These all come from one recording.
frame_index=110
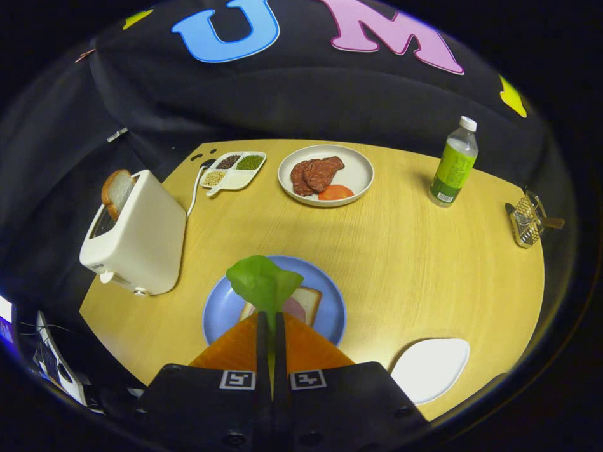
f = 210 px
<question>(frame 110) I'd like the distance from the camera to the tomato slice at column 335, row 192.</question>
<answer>From the lens, the tomato slice at column 335, row 192 is about 40.5 centimeters away.</answer>
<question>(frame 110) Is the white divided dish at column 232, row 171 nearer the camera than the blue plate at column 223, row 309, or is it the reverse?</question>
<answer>The white divided dish at column 232, row 171 and the blue plate at column 223, row 309 differ in depth, and the closer of them is the blue plate.</answer>
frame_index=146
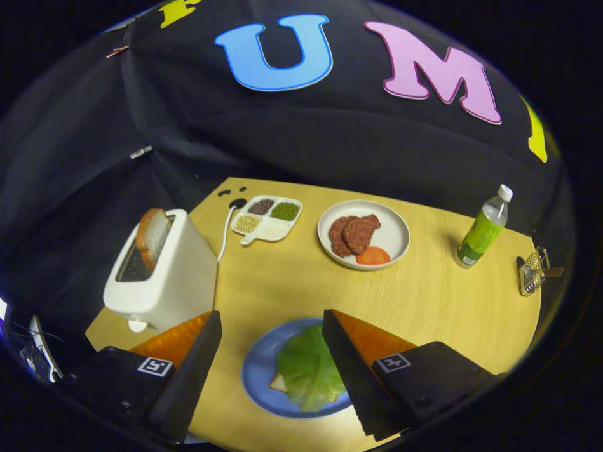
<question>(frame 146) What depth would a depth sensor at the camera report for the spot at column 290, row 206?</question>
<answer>The depth of the spot at column 290, row 206 is 53.8 centimeters.</answer>
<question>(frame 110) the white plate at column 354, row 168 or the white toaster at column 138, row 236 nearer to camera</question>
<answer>Looking at the white plate at column 354, row 168 and the white toaster at column 138, row 236, the camera sits closer to the white toaster.</answer>
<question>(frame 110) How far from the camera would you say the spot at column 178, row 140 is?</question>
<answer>Along the camera's viewing axis, the spot at column 178, row 140 is 70.5 centimeters out.</answer>
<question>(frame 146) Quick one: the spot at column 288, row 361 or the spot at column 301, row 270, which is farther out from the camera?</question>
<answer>Measured from the camera, the farther of the spot at column 301, row 270 and the spot at column 288, row 361 is the spot at column 301, row 270.</answer>
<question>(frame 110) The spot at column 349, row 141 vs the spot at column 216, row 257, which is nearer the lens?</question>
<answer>Looking at the spot at column 349, row 141 and the spot at column 216, row 257, the camera sits closer to the spot at column 216, row 257.</answer>
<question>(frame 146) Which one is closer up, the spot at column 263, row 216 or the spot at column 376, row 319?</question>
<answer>Comparing the spot at column 263, row 216 with the spot at column 376, row 319, the nearer to the camera is the spot at column 376, row 319.</answer>
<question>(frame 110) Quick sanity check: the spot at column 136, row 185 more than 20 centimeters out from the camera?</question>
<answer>yep</answer>
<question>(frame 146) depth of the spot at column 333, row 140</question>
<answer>The estimated depth of the spot at column 333, row 140 from the camera is 52.8 centimeters.</answer>
